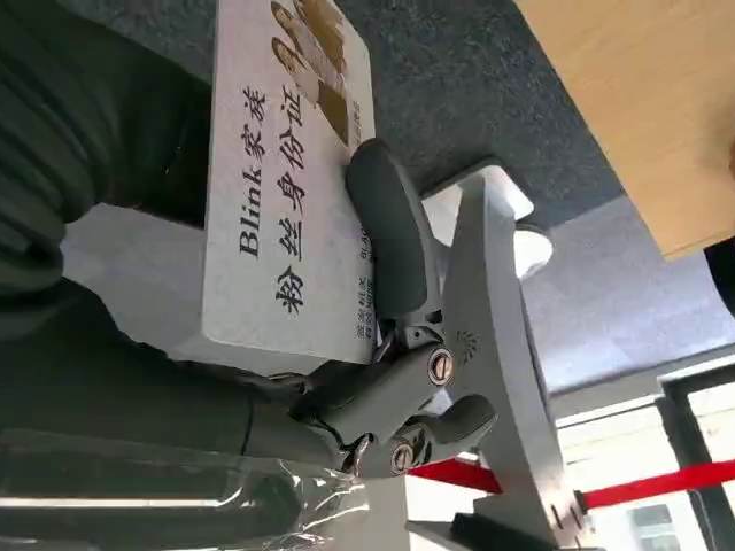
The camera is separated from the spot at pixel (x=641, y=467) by 284.6 centimetres.
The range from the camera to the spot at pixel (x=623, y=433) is 298.6 centimetres.
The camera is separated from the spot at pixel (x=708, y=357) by 269.8 centimetres.
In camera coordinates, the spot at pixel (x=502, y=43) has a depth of 105.9 centimetres.
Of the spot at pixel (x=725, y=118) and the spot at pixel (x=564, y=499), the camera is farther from the spot at pixel (x=564, y=499).
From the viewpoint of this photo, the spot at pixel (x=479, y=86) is 115.4 centimetres away.
